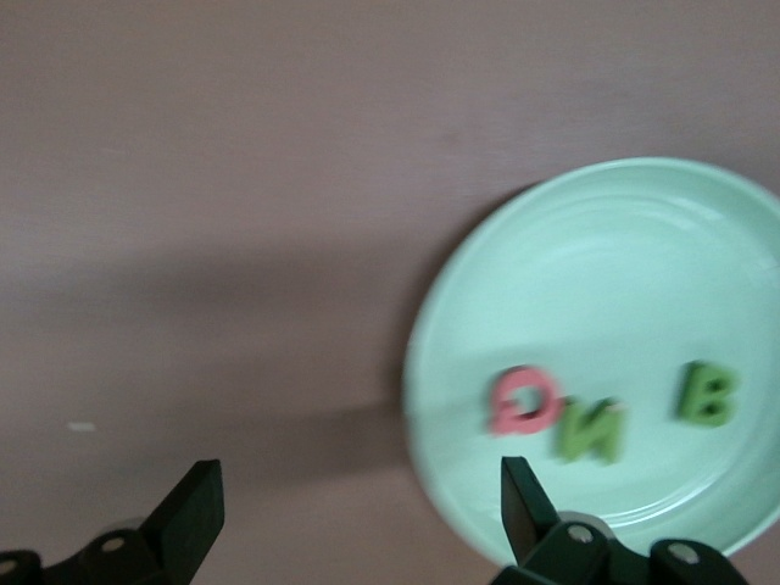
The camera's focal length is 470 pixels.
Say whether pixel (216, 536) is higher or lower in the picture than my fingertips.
Lower.
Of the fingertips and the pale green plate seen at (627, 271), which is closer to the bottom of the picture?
The fingertips.
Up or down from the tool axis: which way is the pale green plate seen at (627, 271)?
Up.
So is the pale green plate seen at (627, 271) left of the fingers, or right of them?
Right.
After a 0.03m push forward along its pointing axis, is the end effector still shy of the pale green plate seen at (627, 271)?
Yes.
